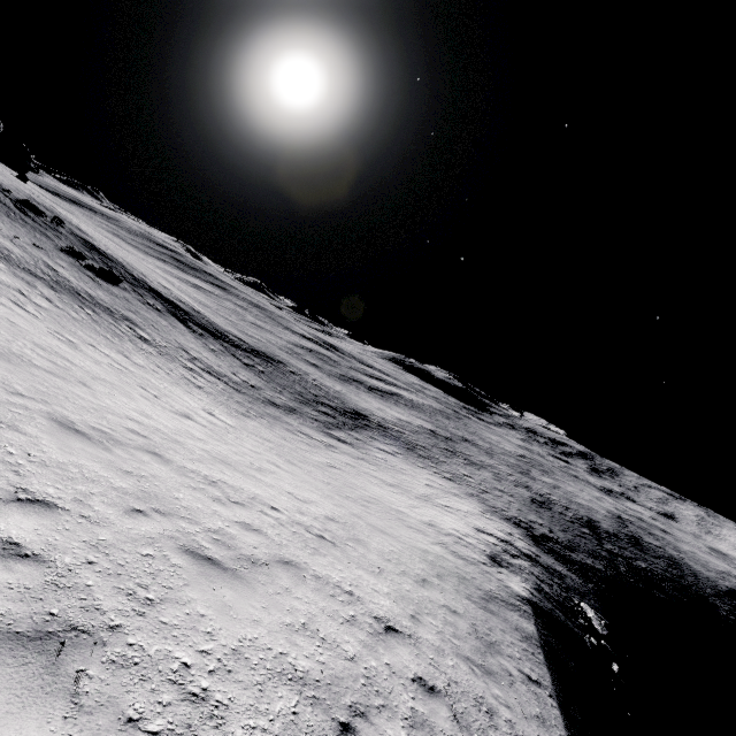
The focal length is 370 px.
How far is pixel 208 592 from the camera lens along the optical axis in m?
4.82

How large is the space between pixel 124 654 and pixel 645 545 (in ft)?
207

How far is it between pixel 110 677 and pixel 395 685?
390 cm

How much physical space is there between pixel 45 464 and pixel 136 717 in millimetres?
4207

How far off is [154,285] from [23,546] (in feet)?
143

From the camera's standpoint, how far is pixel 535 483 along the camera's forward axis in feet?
178

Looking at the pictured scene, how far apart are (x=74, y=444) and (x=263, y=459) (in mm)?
8193

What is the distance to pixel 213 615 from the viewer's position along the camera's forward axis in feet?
14.6

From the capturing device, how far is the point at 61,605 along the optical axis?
3.44 metres

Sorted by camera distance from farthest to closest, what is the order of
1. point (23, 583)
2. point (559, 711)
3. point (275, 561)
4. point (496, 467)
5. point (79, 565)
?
point (496, 467) > point (559, 711) > point (275, 561) > point (79, 565) > point (23, 583)

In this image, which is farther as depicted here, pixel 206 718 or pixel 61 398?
pixel 61 398

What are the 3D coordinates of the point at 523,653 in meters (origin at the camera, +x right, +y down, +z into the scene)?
(4.18, 7.67, 9.88)

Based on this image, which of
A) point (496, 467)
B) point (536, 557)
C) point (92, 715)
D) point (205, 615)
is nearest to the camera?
point (92, 715)

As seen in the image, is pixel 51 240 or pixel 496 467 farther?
pixel 496 467

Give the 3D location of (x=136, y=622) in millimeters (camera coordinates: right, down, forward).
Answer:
(-2351, 2585, 3734)

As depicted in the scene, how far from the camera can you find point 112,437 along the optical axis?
798 centimetres

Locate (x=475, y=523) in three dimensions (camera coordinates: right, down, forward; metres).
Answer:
(7.20, 10.43, 24.62)

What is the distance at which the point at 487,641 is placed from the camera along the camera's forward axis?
9.13 meters

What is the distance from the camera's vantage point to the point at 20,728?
2.44 metres

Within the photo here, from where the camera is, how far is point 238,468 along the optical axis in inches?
444

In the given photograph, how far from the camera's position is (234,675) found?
12.5ft

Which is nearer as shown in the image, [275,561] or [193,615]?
[193,615]

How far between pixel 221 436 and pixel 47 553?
35.0ft
